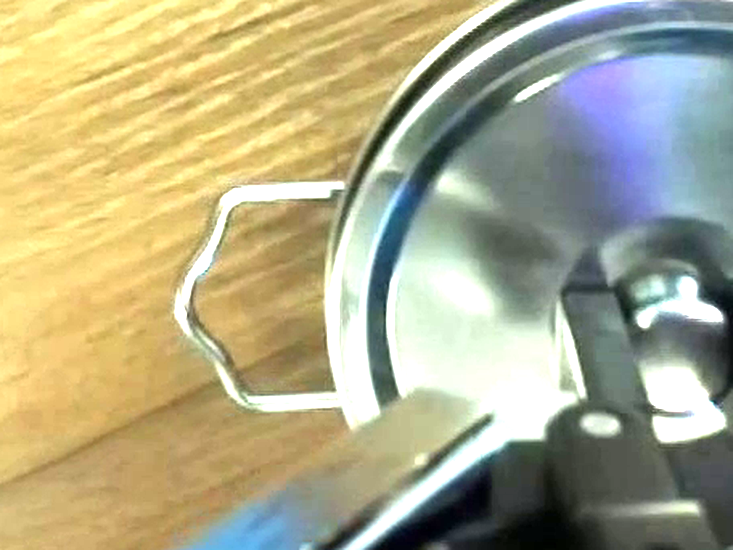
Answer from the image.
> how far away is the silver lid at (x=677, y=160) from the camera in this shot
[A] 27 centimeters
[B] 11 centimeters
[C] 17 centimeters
[C] 17 centimeters
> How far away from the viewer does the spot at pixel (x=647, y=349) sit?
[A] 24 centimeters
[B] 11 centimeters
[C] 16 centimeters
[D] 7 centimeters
[C] 16 centimeters
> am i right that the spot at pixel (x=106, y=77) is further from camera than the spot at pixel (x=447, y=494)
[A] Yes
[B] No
[A] Yes
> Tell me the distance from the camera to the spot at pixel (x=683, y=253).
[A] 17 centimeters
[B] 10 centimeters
[A] 17 centimeters
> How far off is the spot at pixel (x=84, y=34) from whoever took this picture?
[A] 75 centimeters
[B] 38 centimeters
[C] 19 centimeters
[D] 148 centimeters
[C] 19 centimeters
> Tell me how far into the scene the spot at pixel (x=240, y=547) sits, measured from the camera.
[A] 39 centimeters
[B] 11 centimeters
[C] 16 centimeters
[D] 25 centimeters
[B] 11 centimeters
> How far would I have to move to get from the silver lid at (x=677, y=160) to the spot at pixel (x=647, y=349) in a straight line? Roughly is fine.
3 centimeters
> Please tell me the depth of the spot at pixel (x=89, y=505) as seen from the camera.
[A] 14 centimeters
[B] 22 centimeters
[B] 22 centimeters
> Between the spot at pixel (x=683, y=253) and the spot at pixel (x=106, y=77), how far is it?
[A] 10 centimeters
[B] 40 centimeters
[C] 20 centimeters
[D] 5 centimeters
[A] 10 centimeters
